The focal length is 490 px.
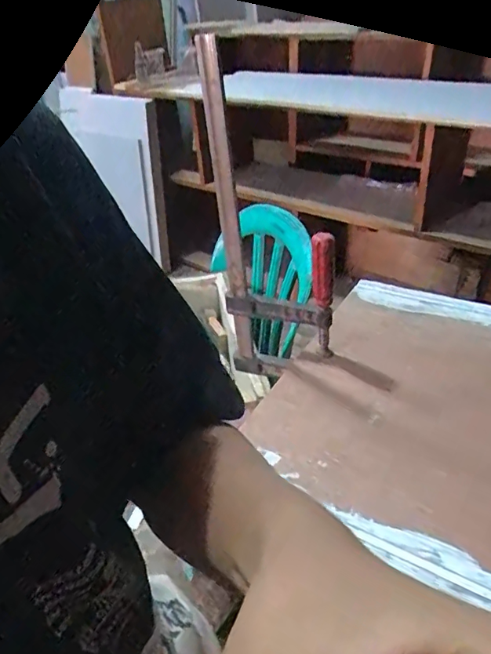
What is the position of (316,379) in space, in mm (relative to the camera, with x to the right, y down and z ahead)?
(100, 73, 682)

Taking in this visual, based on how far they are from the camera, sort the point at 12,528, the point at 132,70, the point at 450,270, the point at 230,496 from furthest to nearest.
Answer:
the point at 132,70 > the point at 450,270 > the point at 230,496 > the point at 12,528

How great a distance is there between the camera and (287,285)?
3.452 ft

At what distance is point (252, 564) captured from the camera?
0.179m

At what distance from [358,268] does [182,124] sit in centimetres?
102.4

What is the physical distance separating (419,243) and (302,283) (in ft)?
2.651

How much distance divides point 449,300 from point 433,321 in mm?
79

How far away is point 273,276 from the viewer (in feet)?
3.598

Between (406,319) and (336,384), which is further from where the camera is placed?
(406,319)

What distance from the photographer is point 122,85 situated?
6.801 feet

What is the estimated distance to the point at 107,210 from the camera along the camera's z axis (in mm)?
276

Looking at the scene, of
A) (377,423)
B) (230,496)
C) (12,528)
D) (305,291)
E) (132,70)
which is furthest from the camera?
(132,70)

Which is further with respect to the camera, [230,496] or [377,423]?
[377,423]

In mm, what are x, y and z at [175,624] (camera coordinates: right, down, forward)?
(-60, 255, 416)

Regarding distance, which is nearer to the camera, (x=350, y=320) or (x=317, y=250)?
(x=317, y=250)

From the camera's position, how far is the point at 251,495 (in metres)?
0.225

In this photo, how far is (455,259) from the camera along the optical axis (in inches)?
68.10

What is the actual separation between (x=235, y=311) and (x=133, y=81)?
1726 mm

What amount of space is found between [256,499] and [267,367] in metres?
0.558

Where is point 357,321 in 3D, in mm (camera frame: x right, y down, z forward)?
(184, -10, 802)

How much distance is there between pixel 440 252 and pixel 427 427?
4.059 ft

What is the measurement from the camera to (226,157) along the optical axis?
60.0 cm

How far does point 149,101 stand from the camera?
2028 millimetres
